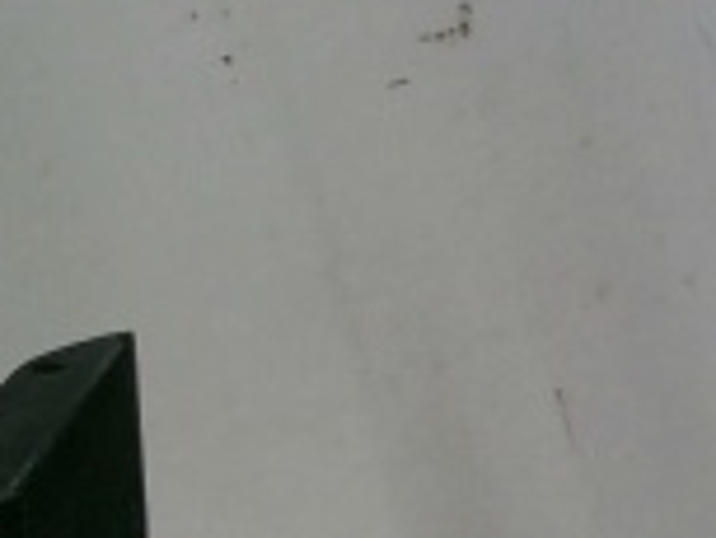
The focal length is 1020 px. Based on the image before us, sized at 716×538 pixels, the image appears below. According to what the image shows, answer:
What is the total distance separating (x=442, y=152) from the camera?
24.7 centimetres

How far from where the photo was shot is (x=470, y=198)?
0.247 metres

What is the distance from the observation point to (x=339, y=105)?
9.71 inches

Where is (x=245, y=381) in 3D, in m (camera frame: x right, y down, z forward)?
(-0.027, 0.027, 0.242)

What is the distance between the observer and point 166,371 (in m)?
0.241

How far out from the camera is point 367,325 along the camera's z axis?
24.4 cm

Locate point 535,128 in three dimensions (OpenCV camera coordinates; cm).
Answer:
(4.3, -3.3, 24.9)

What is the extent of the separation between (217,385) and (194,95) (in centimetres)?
6.9

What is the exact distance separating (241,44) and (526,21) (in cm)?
6.9

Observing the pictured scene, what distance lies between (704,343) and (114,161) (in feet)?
0.488

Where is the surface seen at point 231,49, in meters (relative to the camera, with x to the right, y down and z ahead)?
(-0.030, -0.052, 0.246)

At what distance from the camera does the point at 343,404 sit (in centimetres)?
24.3

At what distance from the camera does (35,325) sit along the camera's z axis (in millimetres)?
241

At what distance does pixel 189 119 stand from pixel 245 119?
0.52 inches

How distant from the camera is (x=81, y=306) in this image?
0.241 meters

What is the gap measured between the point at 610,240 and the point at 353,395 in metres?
0.073

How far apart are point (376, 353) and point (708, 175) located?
0.301 ft

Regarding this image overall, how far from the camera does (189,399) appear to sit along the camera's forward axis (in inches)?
9.49
